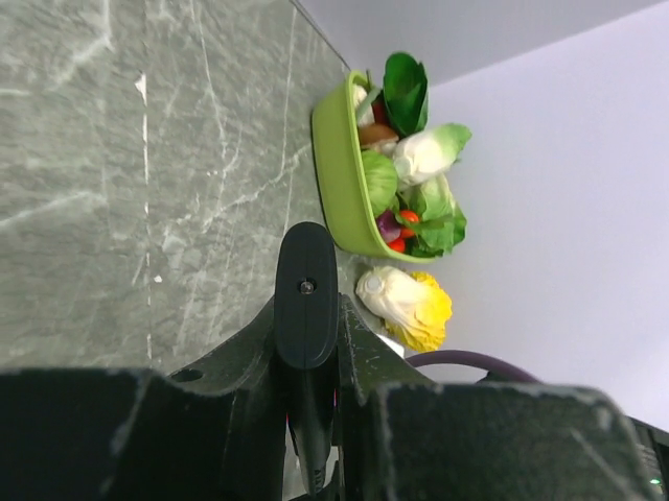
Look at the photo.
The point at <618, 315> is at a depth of 686mm.
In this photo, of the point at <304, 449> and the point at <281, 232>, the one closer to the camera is the point at <304, 449>.
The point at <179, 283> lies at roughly 332mm from the camera.
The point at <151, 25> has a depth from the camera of 359mm.
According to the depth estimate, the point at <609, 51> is 747mm from the camera.
